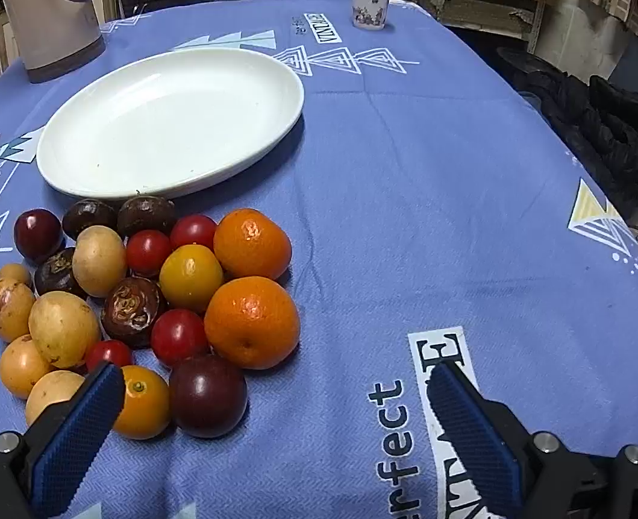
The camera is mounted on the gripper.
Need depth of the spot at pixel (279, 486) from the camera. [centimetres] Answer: About 15.2 centimetres.
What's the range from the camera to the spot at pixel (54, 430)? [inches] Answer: About 2.5 inches.
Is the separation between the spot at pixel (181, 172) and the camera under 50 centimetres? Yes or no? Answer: Yes.
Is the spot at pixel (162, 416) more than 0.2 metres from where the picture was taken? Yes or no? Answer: No.
